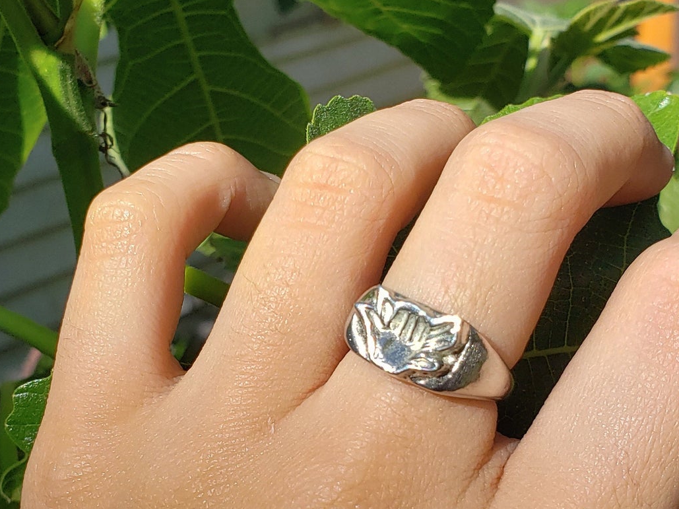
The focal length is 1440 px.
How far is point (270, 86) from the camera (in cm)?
24.1
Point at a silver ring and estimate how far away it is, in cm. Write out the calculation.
Position in the image: (425, 346)
Endpoints: (353, 312), (511, 387)
Apparent size = √((511 - 353)² + (387 - 312)²) = 175 px
Physical size ≈ 2.0 cm
Distance = focal length × physical size / apparent size = 1440 × 2.0 / 175 = 16.5 cm
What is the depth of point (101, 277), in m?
0.18
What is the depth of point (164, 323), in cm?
18.3
